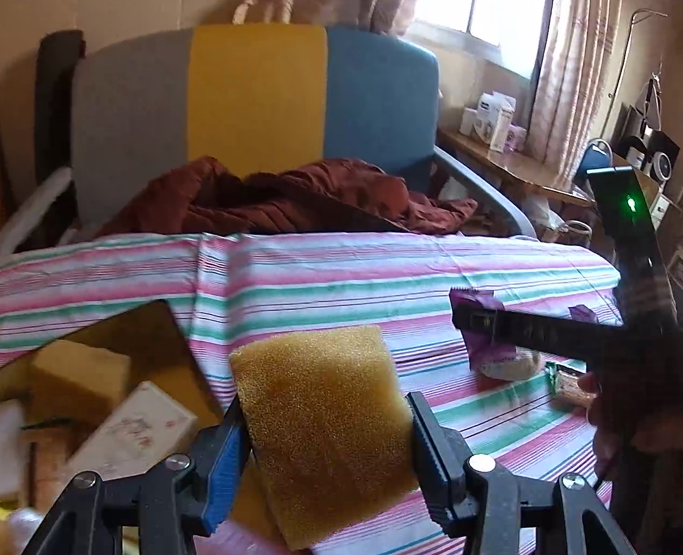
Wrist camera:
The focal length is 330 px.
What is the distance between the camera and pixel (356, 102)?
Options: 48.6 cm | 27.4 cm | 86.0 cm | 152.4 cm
86.0 cm
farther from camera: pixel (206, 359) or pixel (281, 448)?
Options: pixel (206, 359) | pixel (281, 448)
pixel (206, 359)
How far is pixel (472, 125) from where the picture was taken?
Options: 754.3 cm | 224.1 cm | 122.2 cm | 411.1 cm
122.2 cm
